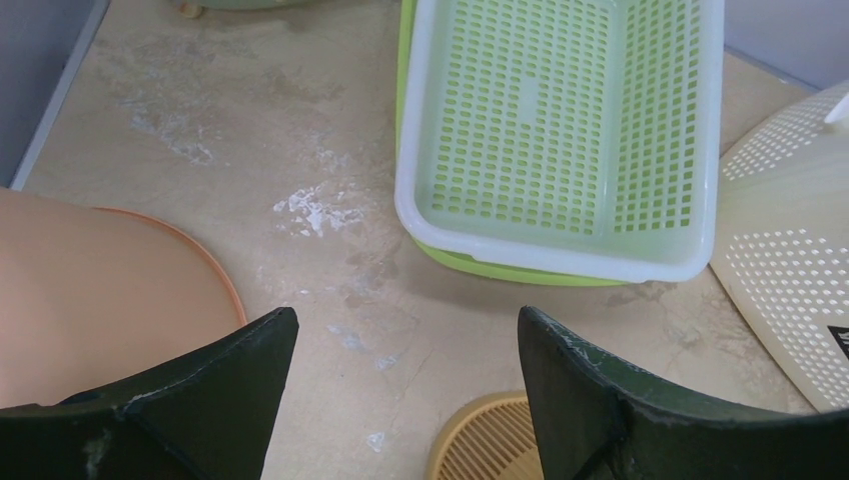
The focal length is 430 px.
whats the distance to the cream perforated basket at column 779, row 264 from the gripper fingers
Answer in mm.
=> The cream perforated basket at column 779, row 264 is located 409 millimeters from the end effector's fingertips.
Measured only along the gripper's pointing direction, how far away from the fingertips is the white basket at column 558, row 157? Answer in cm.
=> Only counting the approach direction, the white basket at column 558, row 157 is forward of the fingertip plane by 27.5 centimeters.
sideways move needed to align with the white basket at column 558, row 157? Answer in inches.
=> The TCP must translate sideways to align with the white basket at column 558, row 157, by 5.4 inches right.
